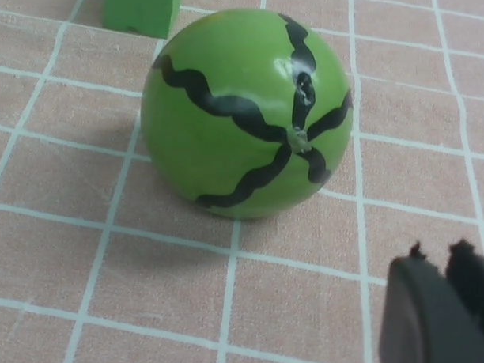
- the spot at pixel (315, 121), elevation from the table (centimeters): 5.9
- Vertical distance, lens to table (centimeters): 21.0
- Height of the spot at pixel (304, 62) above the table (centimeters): 7.1
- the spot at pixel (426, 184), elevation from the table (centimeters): 0.0
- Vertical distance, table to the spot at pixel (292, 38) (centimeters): 7.4
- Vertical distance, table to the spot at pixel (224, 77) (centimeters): 6.9
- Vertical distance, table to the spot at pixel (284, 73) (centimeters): 7.0
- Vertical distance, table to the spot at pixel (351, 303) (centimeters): 0.0
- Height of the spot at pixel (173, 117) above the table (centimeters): 5.2
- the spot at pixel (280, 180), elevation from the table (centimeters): 4.2
